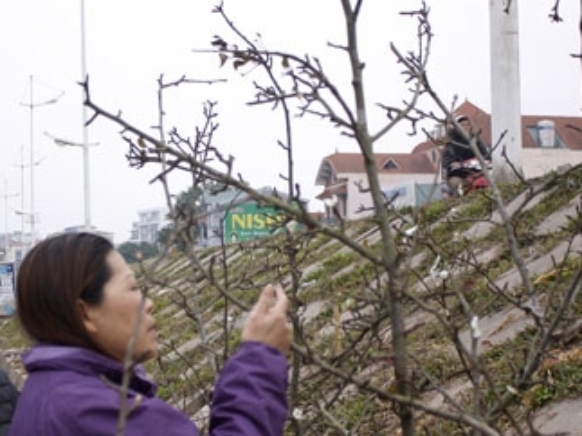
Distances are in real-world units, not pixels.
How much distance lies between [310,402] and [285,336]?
0.88m

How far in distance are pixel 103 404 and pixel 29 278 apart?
1.29 feet

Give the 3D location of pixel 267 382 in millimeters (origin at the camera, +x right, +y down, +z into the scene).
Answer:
(-42, 292, 1876)

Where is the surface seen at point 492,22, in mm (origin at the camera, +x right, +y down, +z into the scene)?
(1851, -1794, 9893)

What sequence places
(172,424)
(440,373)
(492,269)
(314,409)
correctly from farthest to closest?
(492,269)
(440,373)
(314,409)
(172,424)

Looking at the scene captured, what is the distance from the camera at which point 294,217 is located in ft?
6.80

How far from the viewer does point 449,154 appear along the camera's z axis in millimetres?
7289

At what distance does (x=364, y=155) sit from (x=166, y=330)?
9734 mm

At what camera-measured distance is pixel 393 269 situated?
204cm

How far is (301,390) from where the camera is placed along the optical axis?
11.2 ft

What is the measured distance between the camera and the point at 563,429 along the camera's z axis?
3692 mm

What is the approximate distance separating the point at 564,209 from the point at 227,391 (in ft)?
15.6

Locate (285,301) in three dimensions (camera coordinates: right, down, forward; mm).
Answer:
(-10, 156, 1972)

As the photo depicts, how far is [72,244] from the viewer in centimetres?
211

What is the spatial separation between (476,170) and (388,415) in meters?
1.55

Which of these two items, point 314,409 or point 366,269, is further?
point 366,269

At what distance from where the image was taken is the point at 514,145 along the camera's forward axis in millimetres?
9068

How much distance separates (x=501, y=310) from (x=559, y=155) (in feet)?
97.3

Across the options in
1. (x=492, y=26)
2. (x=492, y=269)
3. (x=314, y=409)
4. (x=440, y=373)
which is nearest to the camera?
(x=314, y=409)

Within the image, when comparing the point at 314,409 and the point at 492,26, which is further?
the point at 492,26

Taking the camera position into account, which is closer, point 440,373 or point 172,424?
point 172,424

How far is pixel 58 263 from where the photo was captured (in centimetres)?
208

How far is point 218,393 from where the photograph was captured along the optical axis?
1.88 metres
